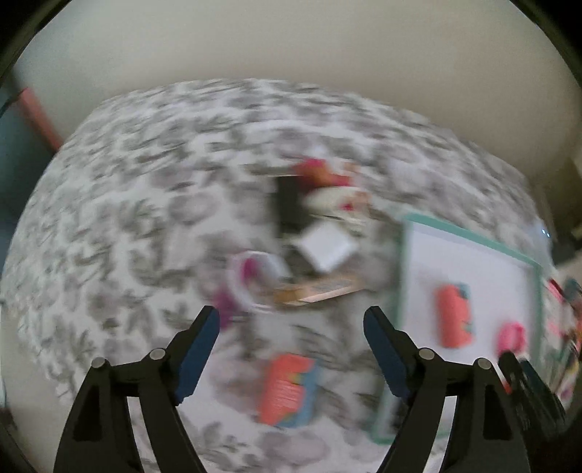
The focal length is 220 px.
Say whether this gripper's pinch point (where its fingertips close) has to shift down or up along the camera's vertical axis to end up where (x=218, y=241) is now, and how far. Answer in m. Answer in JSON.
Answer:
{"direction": "up", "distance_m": 0.044}

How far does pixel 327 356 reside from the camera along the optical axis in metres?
0.187

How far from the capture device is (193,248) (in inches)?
8.85

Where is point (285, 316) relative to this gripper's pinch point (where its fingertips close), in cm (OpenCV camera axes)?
(-0.4, 2.7, 7.1)

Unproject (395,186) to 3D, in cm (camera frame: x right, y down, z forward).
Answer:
(13.4, -8.2, 25.5)

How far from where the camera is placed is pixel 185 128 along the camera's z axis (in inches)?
11.92

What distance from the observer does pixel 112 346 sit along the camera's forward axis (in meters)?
0.180

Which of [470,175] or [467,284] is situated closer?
[467,284]

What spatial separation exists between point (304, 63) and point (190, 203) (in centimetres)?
35.7

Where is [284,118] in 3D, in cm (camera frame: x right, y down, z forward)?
(-0.9, -20.2, 30.2)

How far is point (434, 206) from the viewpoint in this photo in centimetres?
24.6

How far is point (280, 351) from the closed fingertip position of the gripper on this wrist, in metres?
0.082

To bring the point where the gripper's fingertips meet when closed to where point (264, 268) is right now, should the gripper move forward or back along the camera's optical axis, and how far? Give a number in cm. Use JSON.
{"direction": "forward", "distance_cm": 7.5}

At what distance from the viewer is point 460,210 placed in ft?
0.807

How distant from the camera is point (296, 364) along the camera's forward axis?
167mm

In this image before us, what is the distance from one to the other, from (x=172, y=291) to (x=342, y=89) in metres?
0.448

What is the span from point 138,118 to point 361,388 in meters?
0.588

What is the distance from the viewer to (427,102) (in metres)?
0.316

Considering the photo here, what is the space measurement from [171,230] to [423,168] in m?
0.340

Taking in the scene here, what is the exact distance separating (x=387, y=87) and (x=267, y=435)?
22.25 inches

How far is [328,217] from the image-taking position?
210 mm

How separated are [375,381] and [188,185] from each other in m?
0.308

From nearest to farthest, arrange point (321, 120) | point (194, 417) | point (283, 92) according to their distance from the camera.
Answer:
point (194, 417) → point (321, 120) → point (283, 92)

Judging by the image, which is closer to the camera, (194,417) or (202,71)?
(194,417)

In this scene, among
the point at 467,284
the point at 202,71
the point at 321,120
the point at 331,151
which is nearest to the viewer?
the point at 467,284

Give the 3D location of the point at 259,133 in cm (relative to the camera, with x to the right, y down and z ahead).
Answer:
(-4.4, -16.6, 28.6)
